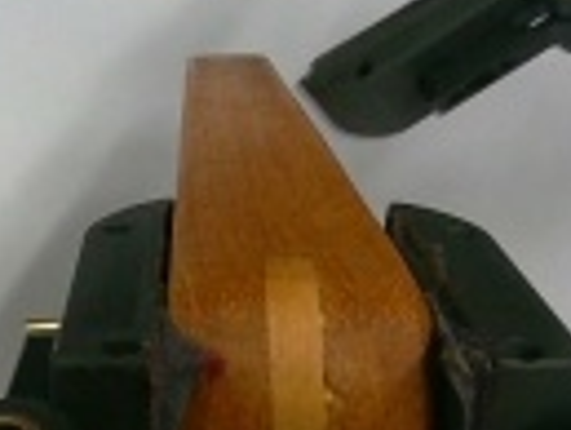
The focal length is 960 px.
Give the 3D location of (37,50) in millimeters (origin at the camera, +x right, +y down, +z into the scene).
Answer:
(-90, -59, 344)

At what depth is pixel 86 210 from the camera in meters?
0.310

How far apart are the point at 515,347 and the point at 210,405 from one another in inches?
0.98

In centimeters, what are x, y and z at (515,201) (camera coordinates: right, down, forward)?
(7.8, -0.4, 33.9)

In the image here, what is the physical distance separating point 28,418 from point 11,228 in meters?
0.240

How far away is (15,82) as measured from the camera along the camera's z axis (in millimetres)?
334

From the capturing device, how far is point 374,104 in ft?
0.577

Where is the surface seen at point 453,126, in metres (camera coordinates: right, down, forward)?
(0.059, -0.031, 0.352)

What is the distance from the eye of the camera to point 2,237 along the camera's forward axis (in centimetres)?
30.0

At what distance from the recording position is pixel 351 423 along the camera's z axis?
7.6cm

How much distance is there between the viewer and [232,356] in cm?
7.6

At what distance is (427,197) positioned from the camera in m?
0.335

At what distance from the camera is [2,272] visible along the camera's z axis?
29.3 centimetres

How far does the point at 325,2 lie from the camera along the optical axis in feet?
1.237
